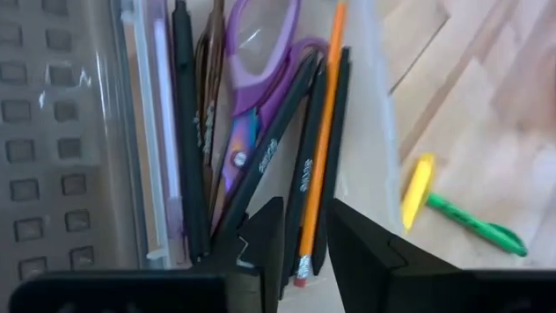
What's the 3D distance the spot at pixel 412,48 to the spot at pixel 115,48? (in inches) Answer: ~8.5 in
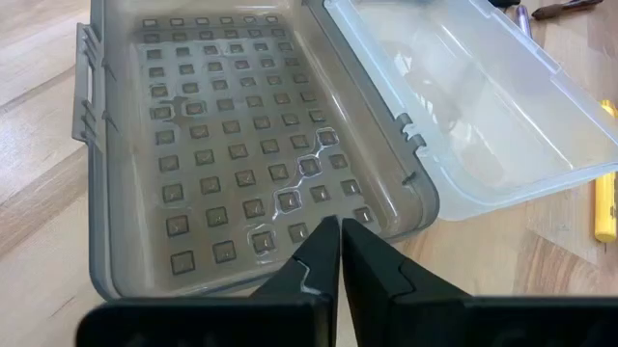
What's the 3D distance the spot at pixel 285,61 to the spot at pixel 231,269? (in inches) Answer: ~5.6 in
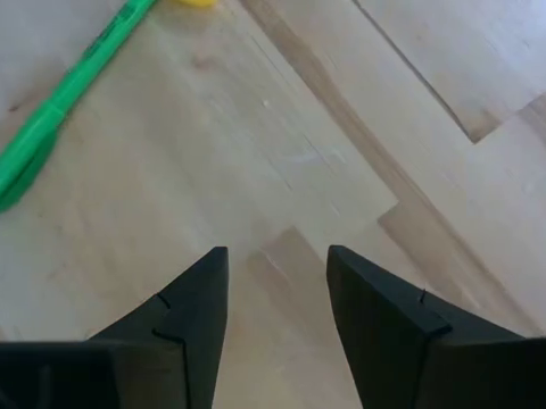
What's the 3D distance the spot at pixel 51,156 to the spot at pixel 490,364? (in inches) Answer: ~7.3 in
